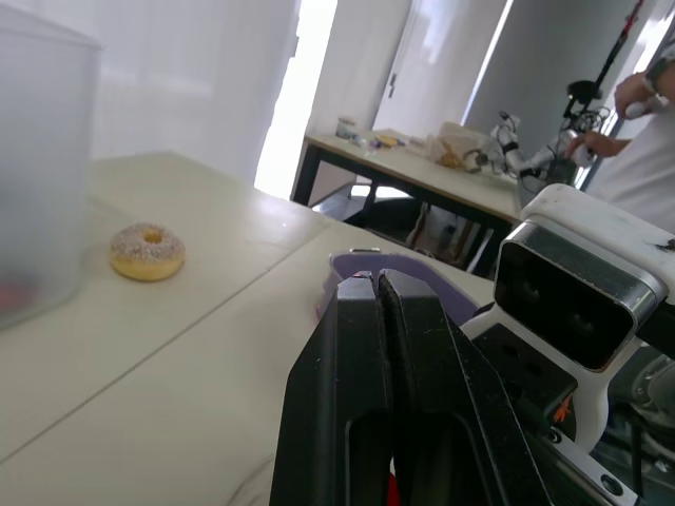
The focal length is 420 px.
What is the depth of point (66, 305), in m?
0.370
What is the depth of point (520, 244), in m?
0.120
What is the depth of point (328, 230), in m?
0.721
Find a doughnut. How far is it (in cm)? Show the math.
Position in the image: (146, 253)
Edge pixels: (111, 252), (185, 252)
Size in pixels = 185 - 111 = 74 px
Actual size: about 7.5 cm
Depth = focal length * actual size / size in pixels = 420 * 7.5 / 74 = 42.6 cm
